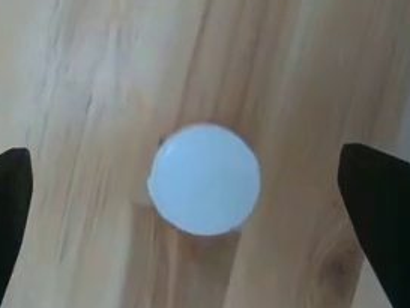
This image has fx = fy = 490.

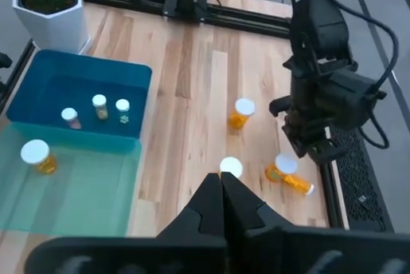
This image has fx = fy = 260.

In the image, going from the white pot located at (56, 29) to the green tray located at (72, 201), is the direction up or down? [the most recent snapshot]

Down.

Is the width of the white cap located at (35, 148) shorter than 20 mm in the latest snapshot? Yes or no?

No.

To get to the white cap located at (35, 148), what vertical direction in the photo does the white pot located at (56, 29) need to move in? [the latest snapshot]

Down.

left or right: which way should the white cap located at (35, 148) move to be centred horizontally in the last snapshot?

Right.

